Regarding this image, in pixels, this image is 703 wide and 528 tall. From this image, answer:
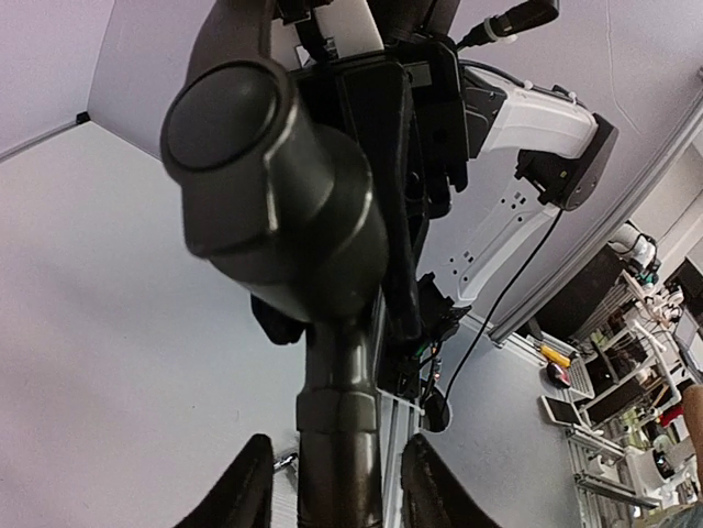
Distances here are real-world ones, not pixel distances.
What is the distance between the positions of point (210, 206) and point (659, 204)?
5499 mm

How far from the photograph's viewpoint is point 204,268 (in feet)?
1.762

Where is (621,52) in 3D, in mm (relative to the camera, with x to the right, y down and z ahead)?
(472, -347, 443)

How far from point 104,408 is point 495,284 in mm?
726

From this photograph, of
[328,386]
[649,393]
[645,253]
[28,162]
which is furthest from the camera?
[649,393]

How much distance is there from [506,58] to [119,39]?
727 mm

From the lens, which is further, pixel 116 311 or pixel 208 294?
pixel 208 294

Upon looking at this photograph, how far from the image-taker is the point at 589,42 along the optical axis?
0.451 metres

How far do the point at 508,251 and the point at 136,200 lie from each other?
0.578 meters

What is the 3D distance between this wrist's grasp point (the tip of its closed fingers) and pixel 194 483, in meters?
0.321

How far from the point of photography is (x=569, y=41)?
459mm

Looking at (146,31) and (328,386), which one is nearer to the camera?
(328,386)

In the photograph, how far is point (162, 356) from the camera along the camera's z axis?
40.1 centimetres

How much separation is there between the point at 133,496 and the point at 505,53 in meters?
0.757

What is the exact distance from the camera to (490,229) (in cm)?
46.8

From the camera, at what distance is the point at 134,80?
24.50 inches

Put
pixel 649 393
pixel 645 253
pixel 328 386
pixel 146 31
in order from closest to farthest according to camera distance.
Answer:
pixel 328 386, pixel 146 31, pixel 645 253, pixel 649 393

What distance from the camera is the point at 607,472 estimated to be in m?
0.622

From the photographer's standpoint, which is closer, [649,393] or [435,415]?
[435,415]

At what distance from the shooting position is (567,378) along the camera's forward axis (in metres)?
0.801

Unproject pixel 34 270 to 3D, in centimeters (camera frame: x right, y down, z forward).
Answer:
(-39.7, 1.6, 37.2)

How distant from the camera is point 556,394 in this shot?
2.489 feet

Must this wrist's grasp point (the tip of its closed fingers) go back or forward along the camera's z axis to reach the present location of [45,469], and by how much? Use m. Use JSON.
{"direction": "forward", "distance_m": 0.144}

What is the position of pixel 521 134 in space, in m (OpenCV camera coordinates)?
(0.153, -0.105, 0.282)

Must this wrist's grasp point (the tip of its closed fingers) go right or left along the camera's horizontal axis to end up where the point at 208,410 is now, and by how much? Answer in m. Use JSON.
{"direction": "left", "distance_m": 0.152}

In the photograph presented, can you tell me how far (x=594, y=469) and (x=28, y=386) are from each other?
1001 millimetres

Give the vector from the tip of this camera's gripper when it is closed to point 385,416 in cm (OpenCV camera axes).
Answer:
(6.1, 17.1, 40.1)
